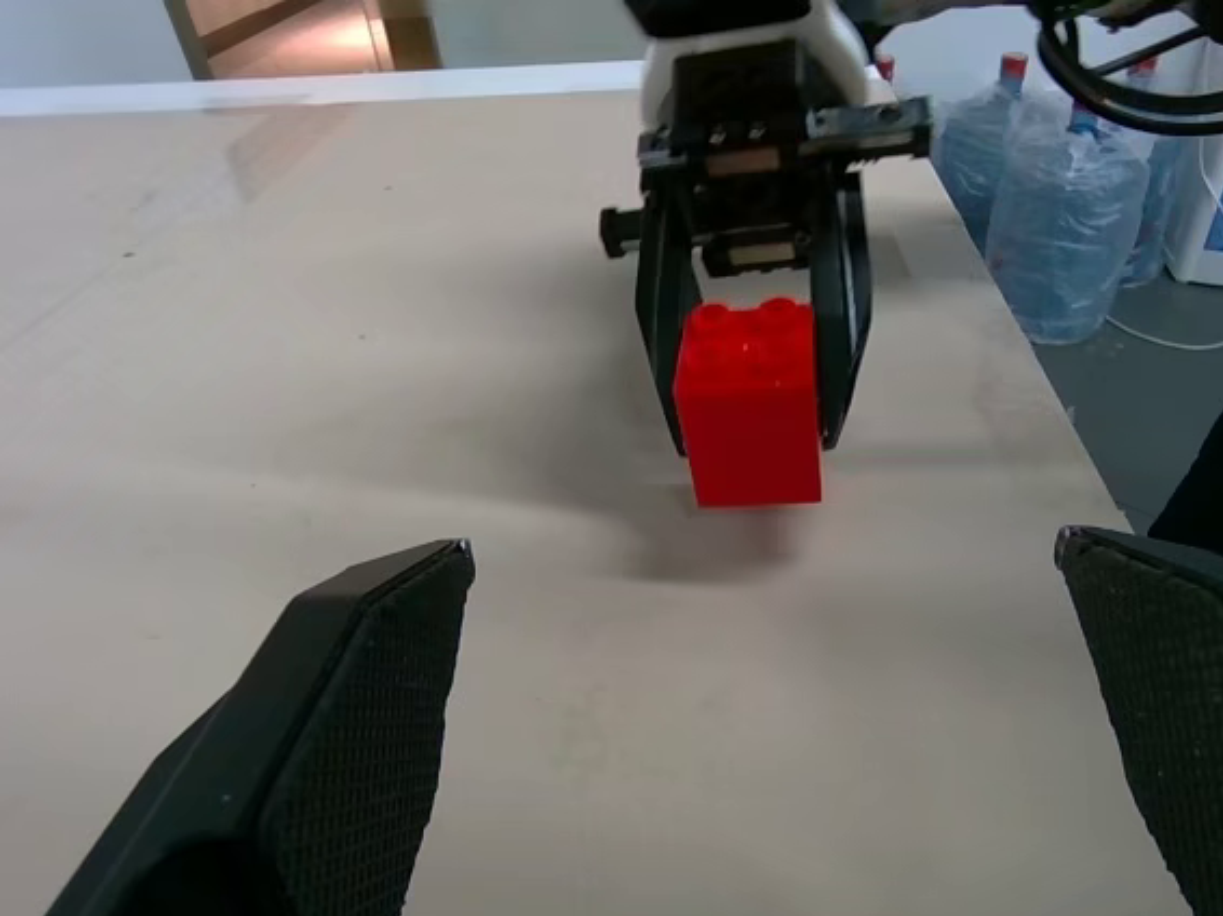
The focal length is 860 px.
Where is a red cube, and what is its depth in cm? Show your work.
Location: (750, 400)
Opposite edges: (741, 309), (751, 505)
Size in the image = √((751 − 741)² + (505 − 309)²) = 196 px
True size ≈ 4.5 cm
Distance = focal length × true size ÷ size in the image = 860 × 4.5 ÷ 196 = 19.7 cm
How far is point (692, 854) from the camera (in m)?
0.157
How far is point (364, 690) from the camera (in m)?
0.071
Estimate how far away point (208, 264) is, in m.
0.399
